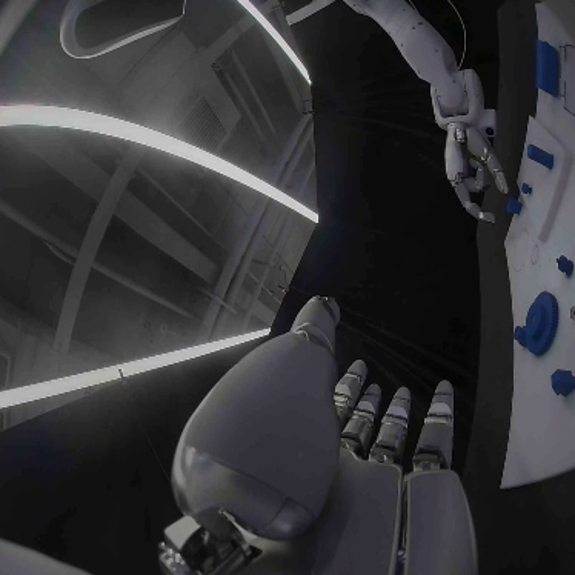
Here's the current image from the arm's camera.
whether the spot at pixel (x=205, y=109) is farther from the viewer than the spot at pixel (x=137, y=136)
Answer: yes
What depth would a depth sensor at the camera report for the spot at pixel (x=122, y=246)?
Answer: 5.8 feet
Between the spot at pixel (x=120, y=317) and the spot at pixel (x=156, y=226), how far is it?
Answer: 3.0 feet
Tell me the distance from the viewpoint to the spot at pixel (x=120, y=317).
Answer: 6.3 feet
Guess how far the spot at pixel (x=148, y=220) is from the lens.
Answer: 6.3 feet
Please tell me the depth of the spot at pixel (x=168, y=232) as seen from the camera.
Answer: 7.0 feet
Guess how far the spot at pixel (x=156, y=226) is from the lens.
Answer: 6.6 feet
